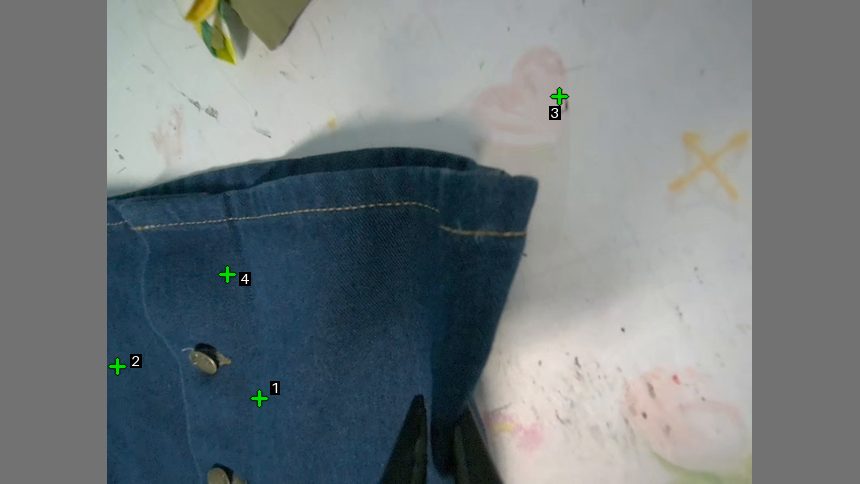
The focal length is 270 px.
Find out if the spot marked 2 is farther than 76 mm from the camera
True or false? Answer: True
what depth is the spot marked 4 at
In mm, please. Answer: 137
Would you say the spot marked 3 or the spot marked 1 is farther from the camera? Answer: spot marked 1
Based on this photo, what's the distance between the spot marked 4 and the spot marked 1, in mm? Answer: 62
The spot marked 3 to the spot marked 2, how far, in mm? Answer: 283
